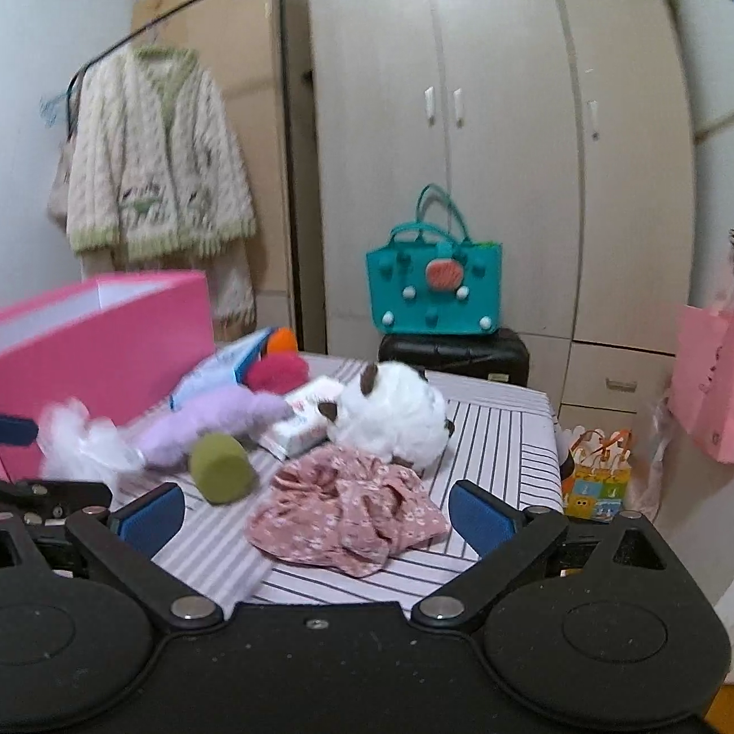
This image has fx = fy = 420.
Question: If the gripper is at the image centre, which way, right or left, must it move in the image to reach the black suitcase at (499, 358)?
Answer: Right

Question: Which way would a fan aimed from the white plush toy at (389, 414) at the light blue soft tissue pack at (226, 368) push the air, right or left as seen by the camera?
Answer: Left

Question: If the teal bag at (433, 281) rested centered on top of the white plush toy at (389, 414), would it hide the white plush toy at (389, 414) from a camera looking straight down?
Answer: Yes

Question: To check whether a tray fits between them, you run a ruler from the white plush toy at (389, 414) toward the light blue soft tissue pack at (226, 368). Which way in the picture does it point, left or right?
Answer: Left

